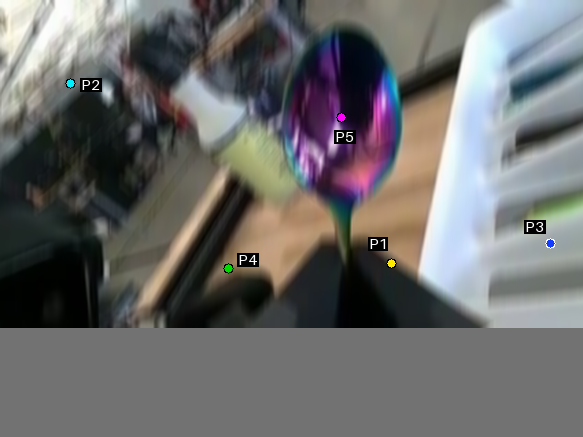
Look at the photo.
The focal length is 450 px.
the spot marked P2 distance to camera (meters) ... 4.982
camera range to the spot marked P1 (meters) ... 0.088
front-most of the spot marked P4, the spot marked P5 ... spot marked P5
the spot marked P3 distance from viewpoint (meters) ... 0.246
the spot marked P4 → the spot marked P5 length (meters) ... 0.469
